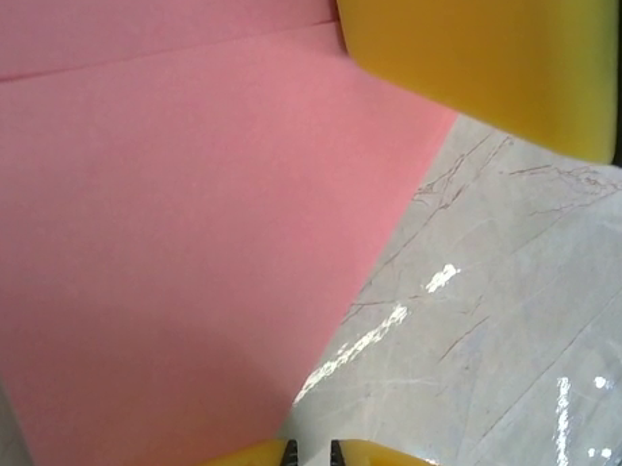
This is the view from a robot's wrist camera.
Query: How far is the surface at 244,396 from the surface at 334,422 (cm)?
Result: 2.4 centimeters or so.
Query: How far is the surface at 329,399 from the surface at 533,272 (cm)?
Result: 6.9 centimeters or so.
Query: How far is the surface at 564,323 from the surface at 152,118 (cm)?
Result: 13.8 centimeters or so.
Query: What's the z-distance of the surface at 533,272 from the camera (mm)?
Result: Maybe 135 millimeters.
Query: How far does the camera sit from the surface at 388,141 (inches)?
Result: About 3.5 inches.
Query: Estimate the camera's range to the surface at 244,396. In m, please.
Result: About 0.082 meters.
